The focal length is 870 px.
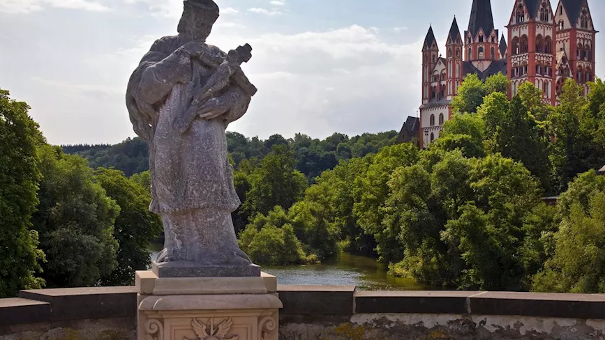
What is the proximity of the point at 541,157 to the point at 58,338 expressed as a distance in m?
55.2

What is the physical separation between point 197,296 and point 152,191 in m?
0.74

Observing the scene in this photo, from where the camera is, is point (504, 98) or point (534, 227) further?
point (504, 98)

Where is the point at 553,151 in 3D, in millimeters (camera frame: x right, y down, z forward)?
(18708, -1377, 64220)

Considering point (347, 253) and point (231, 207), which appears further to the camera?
point (347, 253)

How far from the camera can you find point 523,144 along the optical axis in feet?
191

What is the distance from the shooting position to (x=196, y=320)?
535 centimetres

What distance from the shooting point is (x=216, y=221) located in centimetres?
557

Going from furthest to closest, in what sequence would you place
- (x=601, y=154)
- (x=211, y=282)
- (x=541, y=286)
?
(x=601, y=154), (x=541, y=286), (x=211, y=282)

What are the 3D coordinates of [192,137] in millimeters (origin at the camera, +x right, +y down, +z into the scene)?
(-700, -208, 5551)

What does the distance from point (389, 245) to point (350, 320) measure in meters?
44.9

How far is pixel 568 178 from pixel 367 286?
25.2m

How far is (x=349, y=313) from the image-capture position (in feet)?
19.6

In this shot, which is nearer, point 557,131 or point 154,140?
point 154,140

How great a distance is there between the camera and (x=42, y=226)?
2750 centimetres

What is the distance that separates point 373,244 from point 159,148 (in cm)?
5854

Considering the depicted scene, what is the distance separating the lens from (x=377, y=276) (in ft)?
154

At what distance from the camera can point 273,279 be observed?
18.0ft

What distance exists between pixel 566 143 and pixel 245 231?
24.6 metres

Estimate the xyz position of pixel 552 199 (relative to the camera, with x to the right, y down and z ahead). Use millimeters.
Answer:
(14385, 1710, 49596)

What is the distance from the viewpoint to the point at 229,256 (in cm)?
553

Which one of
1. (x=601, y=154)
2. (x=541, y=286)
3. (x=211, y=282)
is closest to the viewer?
(x=211, y=282)

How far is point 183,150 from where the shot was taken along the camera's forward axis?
5559mm
